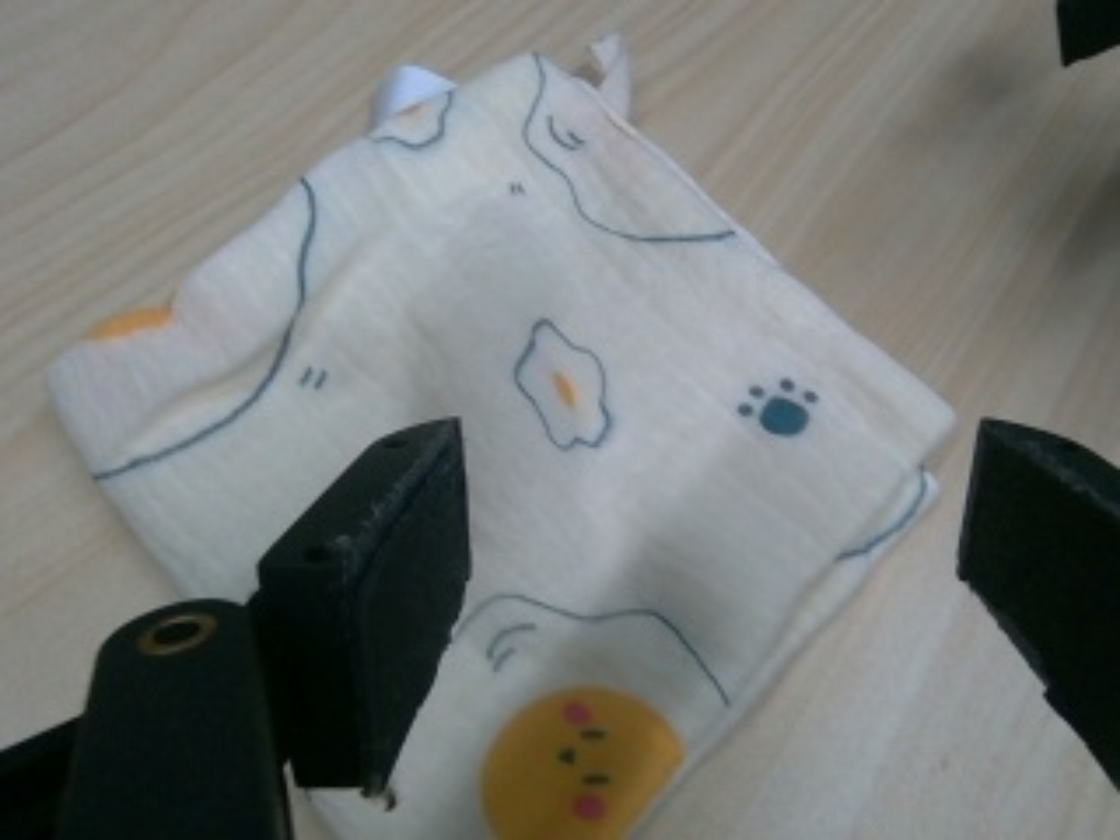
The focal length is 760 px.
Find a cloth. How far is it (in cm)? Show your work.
Pixel: (495, 274)
Endpoints: (311, 174), (724, 730)
Apparent span = √((724 − 311)² + (730 − 174)²) = 693 px
Physical span ≈ 14.8 cm
Distance from the camera = focal length × physical span ÷ apparent span = 760 × 14.8 ÷ 693 = 16.2 cm
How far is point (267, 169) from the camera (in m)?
0.196
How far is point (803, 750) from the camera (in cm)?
15.6
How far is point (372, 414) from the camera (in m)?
0.160
